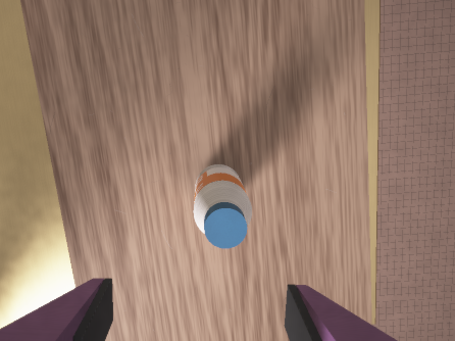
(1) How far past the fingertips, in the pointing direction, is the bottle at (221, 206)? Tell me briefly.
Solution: The bottle at (221, 206): 5.0 inches.
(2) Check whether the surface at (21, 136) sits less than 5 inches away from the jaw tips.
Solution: No
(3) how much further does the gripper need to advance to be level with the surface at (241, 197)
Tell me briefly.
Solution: 5.9 inches from the fingertips.
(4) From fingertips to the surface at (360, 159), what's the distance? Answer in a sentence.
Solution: It's 11.0 inches.
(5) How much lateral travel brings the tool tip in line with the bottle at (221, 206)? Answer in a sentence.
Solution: It comes to 0.6 inches to the right.
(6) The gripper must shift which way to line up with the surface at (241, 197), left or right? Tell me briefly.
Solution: Right for the surface at (241, 197).
